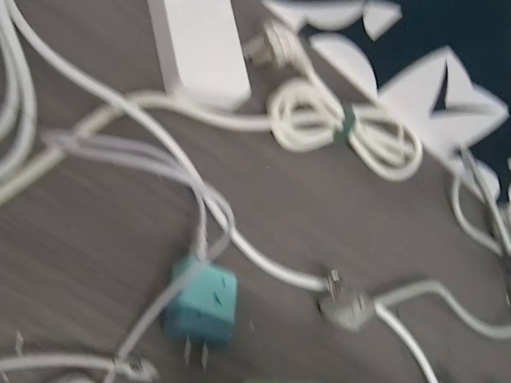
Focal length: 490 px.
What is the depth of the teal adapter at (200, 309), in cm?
29.9
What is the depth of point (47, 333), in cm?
27.8
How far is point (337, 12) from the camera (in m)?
0.488
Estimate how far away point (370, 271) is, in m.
0.446
